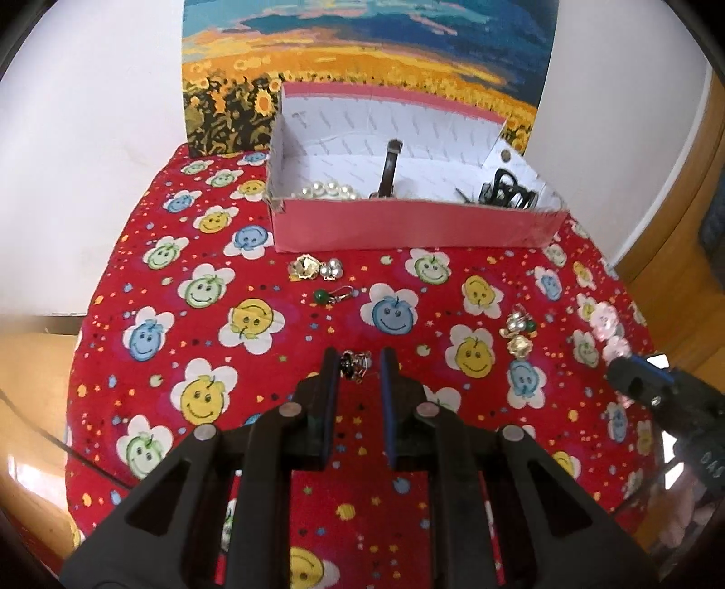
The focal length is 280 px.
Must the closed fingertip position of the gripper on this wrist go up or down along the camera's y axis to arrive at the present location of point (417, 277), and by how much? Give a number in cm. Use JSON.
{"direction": "up", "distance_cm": 4.3}

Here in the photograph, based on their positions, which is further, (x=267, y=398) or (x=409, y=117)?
(x=409, y=117)

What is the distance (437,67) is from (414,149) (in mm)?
119

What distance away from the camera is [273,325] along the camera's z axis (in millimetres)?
160

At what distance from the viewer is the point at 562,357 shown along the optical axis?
16.9 centimetres

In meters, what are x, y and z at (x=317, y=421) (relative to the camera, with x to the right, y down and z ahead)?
(-0.012, 0.038, 0.074)

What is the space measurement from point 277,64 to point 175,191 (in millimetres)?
181

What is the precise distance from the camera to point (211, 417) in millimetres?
121

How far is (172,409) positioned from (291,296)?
0.103m

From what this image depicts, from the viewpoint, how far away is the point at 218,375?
0.445ft

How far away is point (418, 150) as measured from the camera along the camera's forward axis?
31.5 cm

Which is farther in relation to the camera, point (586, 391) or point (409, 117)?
point (409, 117)

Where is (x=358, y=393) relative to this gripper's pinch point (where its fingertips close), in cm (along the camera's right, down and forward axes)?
(0.0, 2.2, 1.2)

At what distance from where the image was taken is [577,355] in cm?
17.2

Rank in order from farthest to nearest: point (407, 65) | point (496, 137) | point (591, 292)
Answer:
point (496, 137), point (407, 65), point (591, 292)

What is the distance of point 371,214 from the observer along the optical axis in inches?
6.99

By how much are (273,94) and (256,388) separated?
0.305 m

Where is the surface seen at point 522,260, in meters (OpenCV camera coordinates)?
(0.154, -0.027, 0.228)

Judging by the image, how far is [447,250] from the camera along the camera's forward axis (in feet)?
0.721

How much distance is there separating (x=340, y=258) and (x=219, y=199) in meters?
0.135

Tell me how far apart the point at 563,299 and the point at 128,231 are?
1.358 ft

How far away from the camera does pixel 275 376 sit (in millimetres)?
142

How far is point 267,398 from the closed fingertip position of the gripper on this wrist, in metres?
0.053

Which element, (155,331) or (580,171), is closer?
(155,331)

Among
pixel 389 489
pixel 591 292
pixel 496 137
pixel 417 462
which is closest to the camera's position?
pixel 417 462

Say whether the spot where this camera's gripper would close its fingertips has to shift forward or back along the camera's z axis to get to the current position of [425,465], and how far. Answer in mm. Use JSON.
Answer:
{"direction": "back", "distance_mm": 65}

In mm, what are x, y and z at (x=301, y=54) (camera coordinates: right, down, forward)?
(-63, -262, 223)
